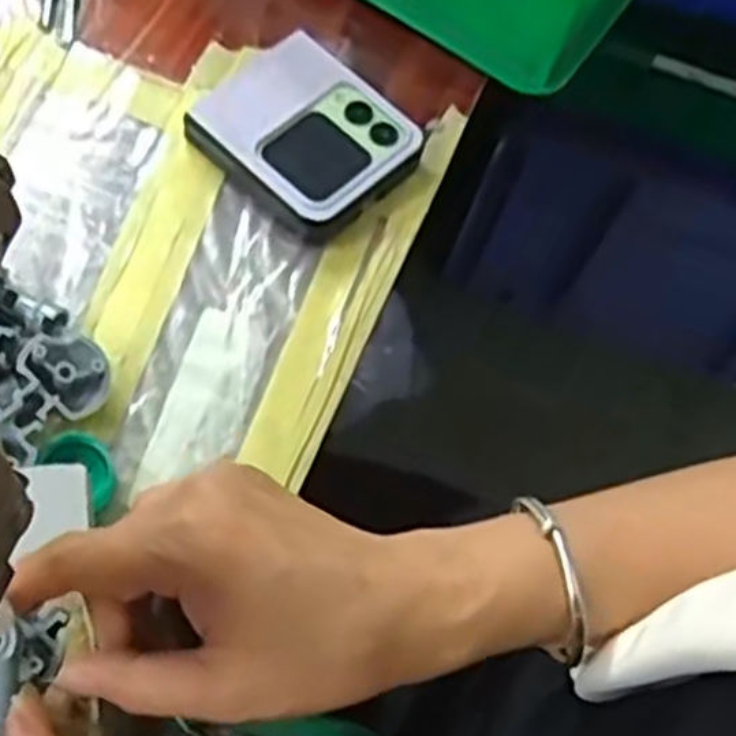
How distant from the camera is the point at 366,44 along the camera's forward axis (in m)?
0.525

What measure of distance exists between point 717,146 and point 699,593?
70.5cm

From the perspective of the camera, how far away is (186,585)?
0.262 metres

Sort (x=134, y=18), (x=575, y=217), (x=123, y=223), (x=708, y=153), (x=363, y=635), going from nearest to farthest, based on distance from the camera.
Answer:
(x=363, y=635), (x=123, y=223), (x=134, y=18), (x=708, y=153), (x=575, y=217)

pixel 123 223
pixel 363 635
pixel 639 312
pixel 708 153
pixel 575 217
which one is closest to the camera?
pixel 363 635

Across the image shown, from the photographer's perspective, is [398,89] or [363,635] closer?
[363,635]

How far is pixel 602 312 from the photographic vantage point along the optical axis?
1251 millimetres

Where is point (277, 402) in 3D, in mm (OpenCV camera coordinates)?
(-39, 15, 408)

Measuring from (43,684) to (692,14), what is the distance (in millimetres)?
771

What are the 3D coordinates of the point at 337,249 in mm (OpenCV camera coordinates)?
(-15, -53, 451)

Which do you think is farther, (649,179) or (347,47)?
(649,179)

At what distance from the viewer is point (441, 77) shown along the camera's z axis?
508 mm

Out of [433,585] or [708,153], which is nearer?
[433,585]

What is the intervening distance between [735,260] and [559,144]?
25.9 centimetres

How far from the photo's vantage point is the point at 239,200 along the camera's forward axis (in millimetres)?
457

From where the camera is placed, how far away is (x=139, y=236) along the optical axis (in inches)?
17.11

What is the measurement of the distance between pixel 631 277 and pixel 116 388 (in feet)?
2.904

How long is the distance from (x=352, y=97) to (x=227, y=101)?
59mm

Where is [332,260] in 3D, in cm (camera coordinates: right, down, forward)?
(-1.7, -4.8, 44.8)

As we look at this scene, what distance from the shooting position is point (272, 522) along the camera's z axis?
28.3 centimetres

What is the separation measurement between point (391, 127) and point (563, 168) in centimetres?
61.2

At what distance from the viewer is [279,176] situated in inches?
17.45

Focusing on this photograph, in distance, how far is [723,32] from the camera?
859 millimetres
